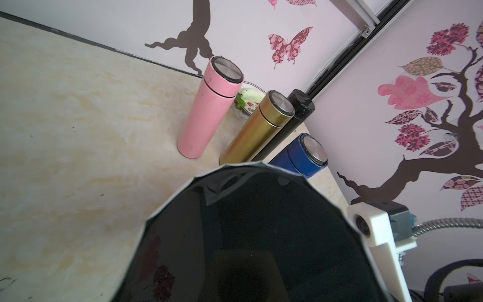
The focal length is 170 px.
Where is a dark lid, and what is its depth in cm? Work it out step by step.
Pixel: (302, 103)
Endpoints: (289, 95), (309, 114)
Size in the image = sqrt((309 - 289)^2 + (114 - 95)^2) = 28 px
Real size ≈ 5.9 cm
Distance from the camera = focal length * real size / size in the image = 170 * 5.9 / 28 = 35.8 cm
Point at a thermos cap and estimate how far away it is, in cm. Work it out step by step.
Pixel: (275, 107)
Endpoints: (264, 97), (288, 120)
Size in the image = sqrt((288 - 264)^2 + (120 - 97)^2) = 33 px
Real size ≈ 5.8 cm
Distance from the camera = focal length * real size / size in the image = 170 * 5.8 / 33 = 29.9 cm
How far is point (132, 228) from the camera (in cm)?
27.9
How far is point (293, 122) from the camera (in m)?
0.380
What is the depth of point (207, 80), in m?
0.267
